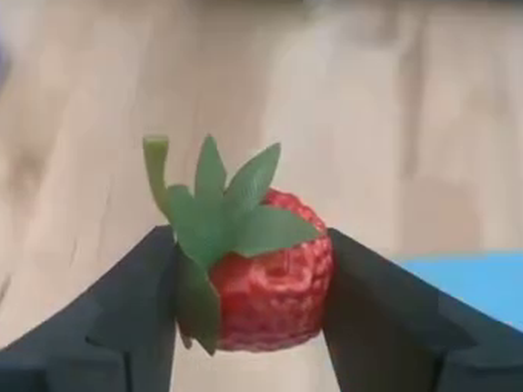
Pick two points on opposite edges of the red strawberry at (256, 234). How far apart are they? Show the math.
Physical span ≈ 2.9 cm
Edge pixels: (182, 250), (322, 221)
Apparent span = √((322 - 182)² + (250 - 221)²) = 143 px
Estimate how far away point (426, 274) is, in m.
0.292
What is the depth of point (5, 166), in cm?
34.7
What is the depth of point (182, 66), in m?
0.377
